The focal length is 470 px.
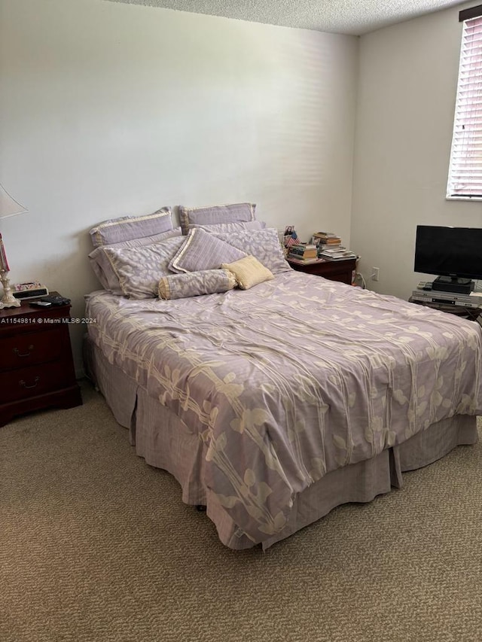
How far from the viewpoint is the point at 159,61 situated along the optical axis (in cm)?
330

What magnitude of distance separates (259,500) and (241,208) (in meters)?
2.64

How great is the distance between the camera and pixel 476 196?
3.55 metres

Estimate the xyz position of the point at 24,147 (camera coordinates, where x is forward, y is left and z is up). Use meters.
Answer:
(2.96, 1.35, 1.08)

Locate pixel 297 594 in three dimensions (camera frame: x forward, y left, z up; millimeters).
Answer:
(1657, -196, -959)

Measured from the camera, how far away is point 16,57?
9.33 ft

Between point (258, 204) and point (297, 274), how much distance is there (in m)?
0.84

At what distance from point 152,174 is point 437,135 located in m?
2.24

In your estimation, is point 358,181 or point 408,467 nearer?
point 408,467

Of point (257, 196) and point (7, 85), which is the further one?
point (257, 196)

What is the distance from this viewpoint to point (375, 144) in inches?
167

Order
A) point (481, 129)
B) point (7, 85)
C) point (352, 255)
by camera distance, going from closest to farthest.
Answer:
point (7, 85) < point (481, 129) < point (352, 255)

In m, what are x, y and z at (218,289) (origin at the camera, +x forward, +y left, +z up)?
(3.14, 0.15, 0.21)

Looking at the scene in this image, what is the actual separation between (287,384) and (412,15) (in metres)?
3.33

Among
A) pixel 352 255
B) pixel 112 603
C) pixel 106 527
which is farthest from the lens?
pixel 352 255

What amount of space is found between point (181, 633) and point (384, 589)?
0.71 metres

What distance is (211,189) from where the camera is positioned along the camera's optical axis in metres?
3.73

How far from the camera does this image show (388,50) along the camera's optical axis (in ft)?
12.9

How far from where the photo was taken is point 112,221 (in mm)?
3301

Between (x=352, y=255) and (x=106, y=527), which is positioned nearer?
(x=106, y=527)

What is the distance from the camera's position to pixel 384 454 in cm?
210

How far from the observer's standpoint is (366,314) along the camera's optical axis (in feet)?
8.42

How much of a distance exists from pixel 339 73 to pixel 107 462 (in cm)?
372
